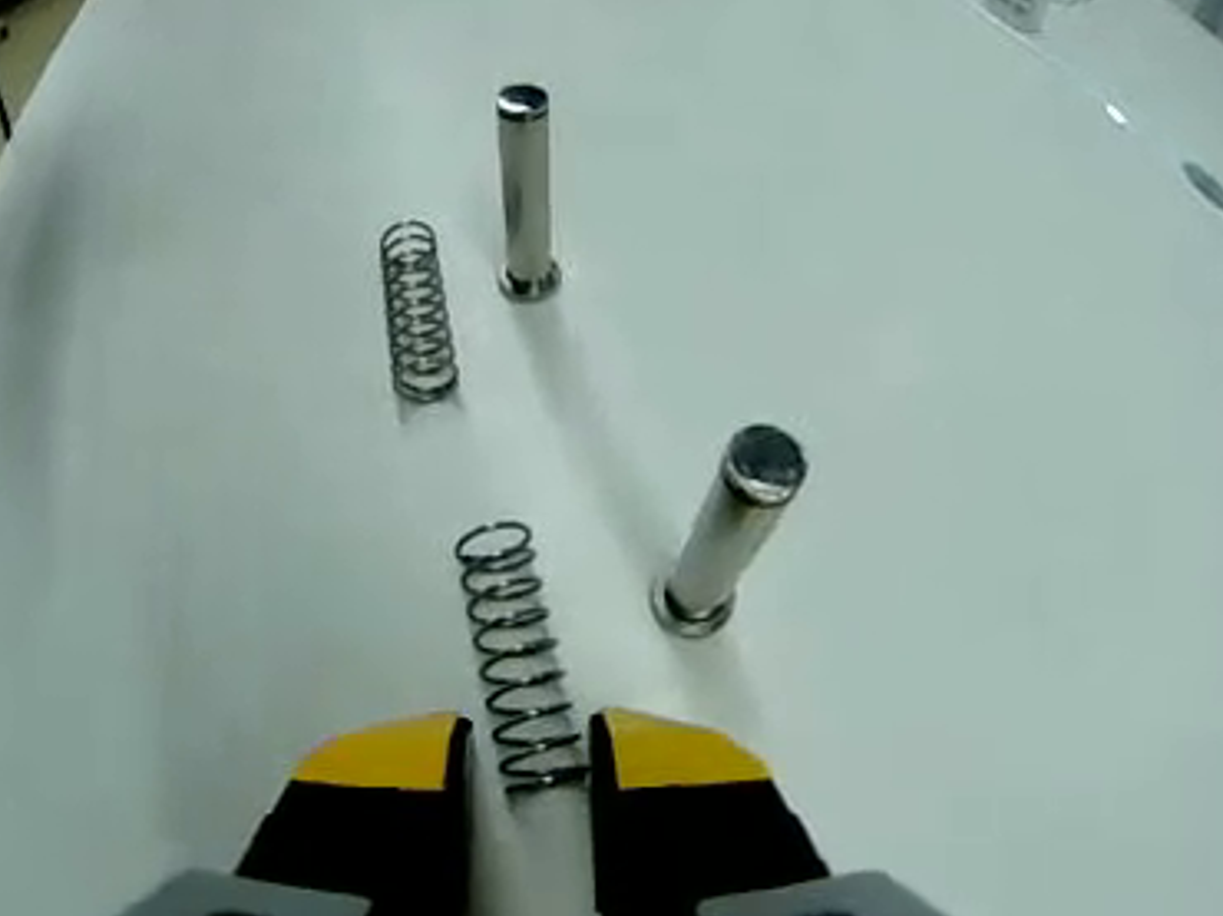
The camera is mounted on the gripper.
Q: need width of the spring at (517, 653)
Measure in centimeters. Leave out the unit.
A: 1.5
